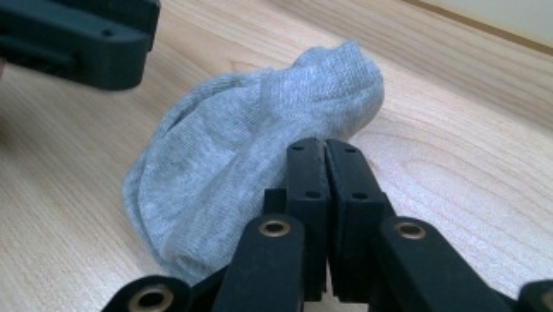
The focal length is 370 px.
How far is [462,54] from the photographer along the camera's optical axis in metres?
0.167

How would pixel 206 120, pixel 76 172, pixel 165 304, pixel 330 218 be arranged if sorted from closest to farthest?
pixel 165 304
pixel 330 218
pixel 206 120
pixel 76 172

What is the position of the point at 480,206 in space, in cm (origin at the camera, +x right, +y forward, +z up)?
(7.1, 12.7, -1.8)

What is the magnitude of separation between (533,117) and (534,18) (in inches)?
1.71

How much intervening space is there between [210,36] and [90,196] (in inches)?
3.98

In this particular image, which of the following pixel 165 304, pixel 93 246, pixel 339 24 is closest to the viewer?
pixel 165 304

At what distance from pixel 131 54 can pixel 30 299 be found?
95mm

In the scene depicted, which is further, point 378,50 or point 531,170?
point 378,50

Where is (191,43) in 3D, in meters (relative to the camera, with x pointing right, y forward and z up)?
(-0.045, 0.200, 0.060)

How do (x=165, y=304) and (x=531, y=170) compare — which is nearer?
(x=165, y=304)

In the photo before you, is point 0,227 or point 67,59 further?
point 0,227

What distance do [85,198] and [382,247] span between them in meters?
0.132

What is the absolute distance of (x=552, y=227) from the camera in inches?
4.71

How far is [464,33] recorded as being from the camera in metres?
0.174

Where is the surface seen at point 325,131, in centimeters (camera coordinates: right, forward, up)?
(1.3, 9.7, 0.6)

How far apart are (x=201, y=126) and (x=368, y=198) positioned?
0.063 m

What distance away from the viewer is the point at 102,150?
168 mm

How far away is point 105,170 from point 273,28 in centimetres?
10.9

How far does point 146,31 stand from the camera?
0.140 metres

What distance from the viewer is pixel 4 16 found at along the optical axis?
0.358ft

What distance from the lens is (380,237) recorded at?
0.067 meters

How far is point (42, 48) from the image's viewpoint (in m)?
0.117

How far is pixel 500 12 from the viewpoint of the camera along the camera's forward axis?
16.0cm
